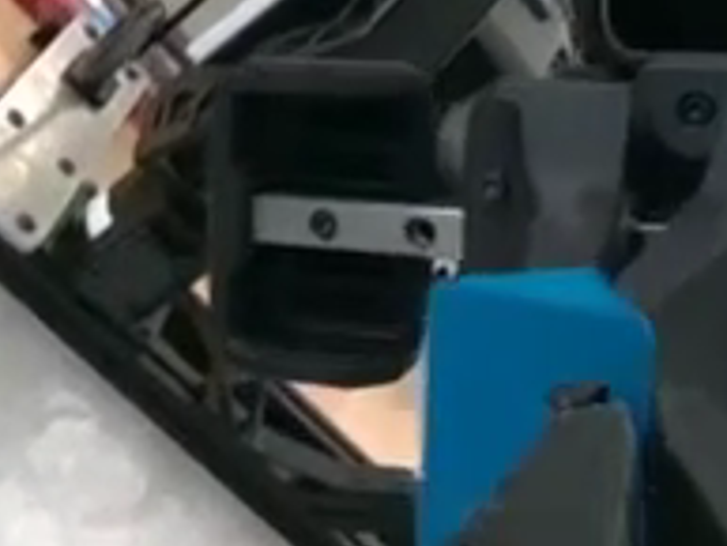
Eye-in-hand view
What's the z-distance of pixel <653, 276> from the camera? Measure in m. 0.157 meters.
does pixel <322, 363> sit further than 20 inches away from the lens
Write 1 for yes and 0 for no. 0
